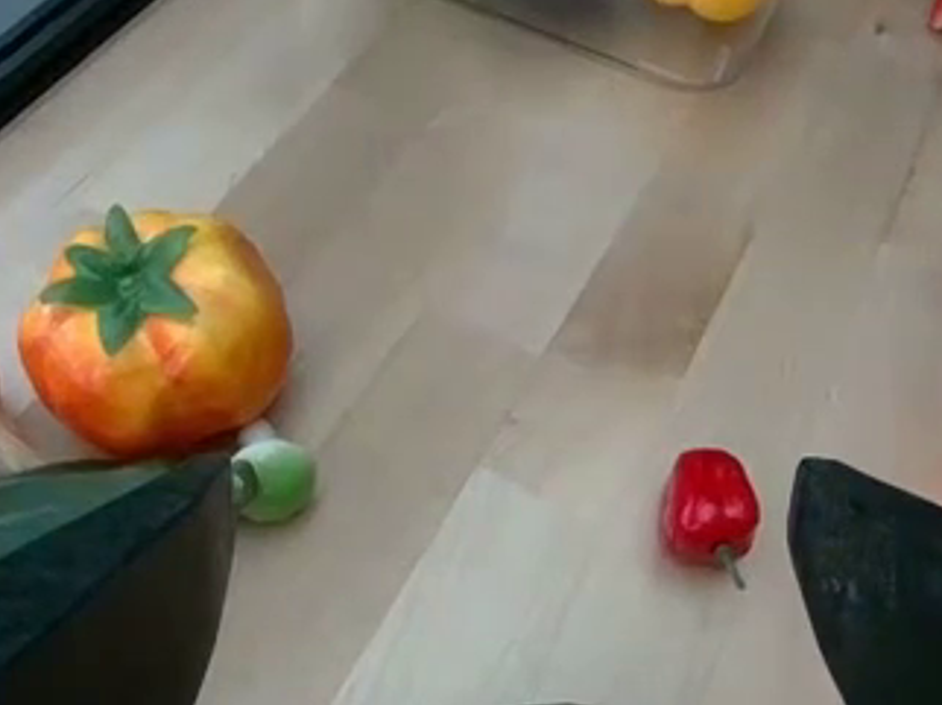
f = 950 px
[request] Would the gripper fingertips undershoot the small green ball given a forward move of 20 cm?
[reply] no
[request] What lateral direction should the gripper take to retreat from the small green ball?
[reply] right
